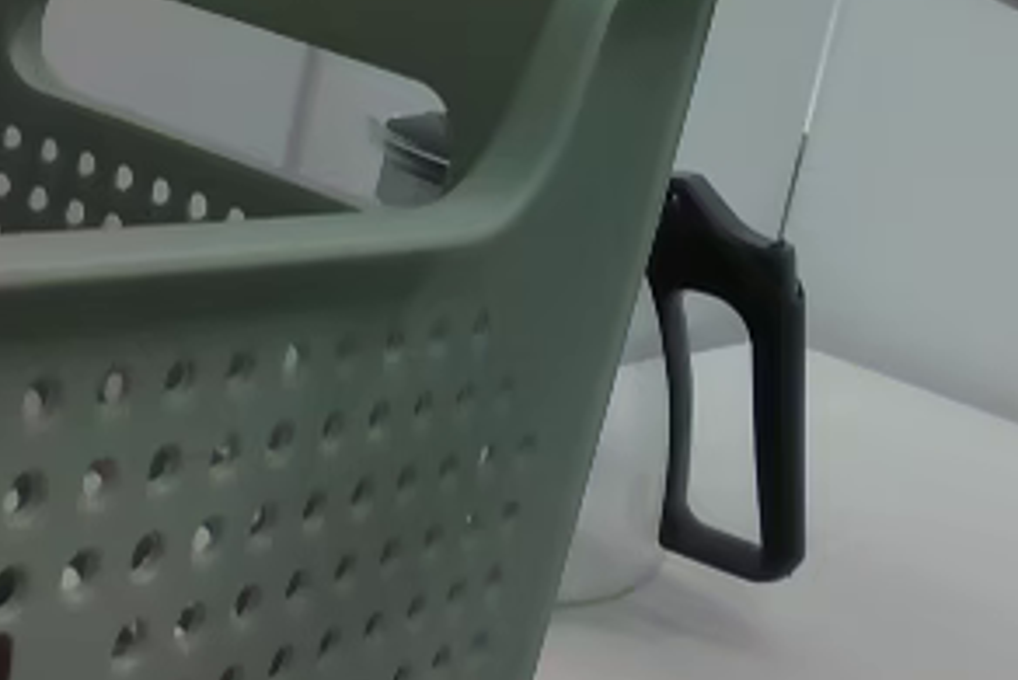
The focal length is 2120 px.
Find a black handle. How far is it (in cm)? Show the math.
Pixel: (712, 256)
Endpoints: (726, 207), (726, 570)
Size in the image = 570 - 207 = 363 px
True size ≈ 10.0 cm
Distance from the camera = focal length × true size / size in the image = 2120 × 10.0 / 363 = 58.4 cm
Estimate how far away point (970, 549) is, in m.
0.720
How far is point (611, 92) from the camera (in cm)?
29.2
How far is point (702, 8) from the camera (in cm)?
31.2
